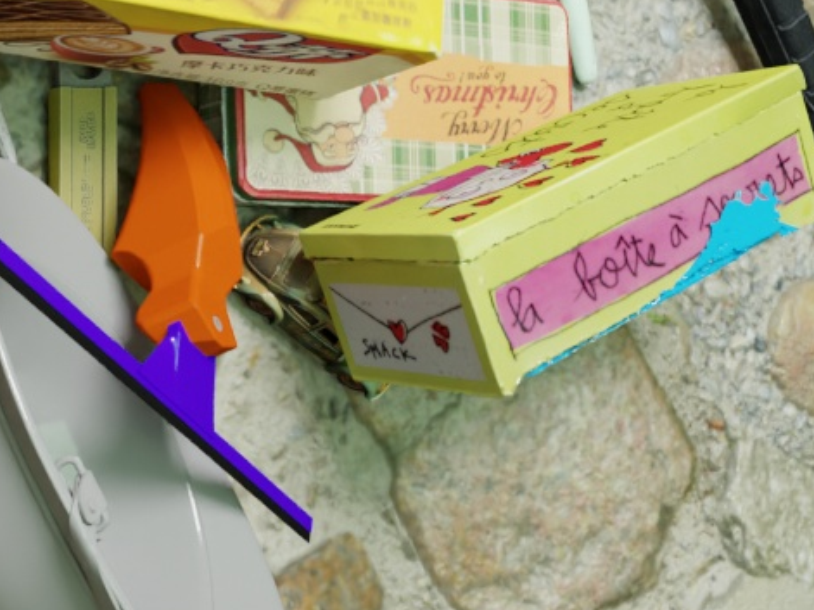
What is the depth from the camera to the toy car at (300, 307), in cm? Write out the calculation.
Edges: (267, 215), (365, 396)
Real size across the view ≈ 10.1 cm
Size in the image = sqrt((365 - 267)^2 + (396 - 215)^2) = 206 px
Focal length ≈ 1590 px
Distance from the camera = focal length * real size / size in the image = 1590 * 10.1 / 206 = 78.0 cm
